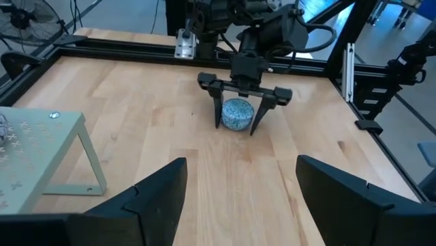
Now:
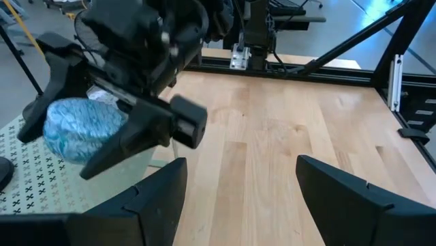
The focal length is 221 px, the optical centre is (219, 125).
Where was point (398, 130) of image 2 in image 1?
[355, 122]
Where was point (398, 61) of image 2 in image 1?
[350, 50]
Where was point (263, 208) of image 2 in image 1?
[223, 236]
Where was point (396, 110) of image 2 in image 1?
[350, 100]
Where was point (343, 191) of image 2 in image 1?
on the gripper
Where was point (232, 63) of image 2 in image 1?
[177, 52]
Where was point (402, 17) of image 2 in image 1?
[353, 3]
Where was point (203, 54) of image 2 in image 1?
[140, 40]
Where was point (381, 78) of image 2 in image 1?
[333, 67]
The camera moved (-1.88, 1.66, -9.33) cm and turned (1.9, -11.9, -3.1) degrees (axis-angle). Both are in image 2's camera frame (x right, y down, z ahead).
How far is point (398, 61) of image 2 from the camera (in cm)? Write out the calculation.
Same point in image 1: (350, 50)
Lens distortion: small
Without the rotation = (350, 50) rotated by (-1.9, 11.9, 3.1) degrees = (424, 56)
Parallax in x = 424 − 398 = 26 px
Pixels from centre = 424 − 219 = 205 px
Depth = (focal length × move right − pixels from centre × move ahead) ÷ parallax = (221 × (-1.88) − 205 × (-9.33)) ÷ 26 = (-415.48 − (-1912.65)) ÷ 26 = 1497.17 ÷ 26 = 57.6 cm
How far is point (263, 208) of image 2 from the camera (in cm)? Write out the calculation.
Same point in image 1: (223, 236)
Lens distortion: small
Without the rotation = (223, 236) rotated by (-1.9, 11.9, 3.1) degrees = (264, 249)
Parallax in y = 249 − 208 = 41 px
Pixels from centre = 249 − 125 = 124 px
Depth = (focal length × move down − pixels from centre × move ahead) ÷ parallax = (221 × 1.66 − 124 × (-9.33)) ÷ 41 = (366.86 − (-1156.92)) ÷ 41 = 1523.78 ÷ 41 = 37.2 cm
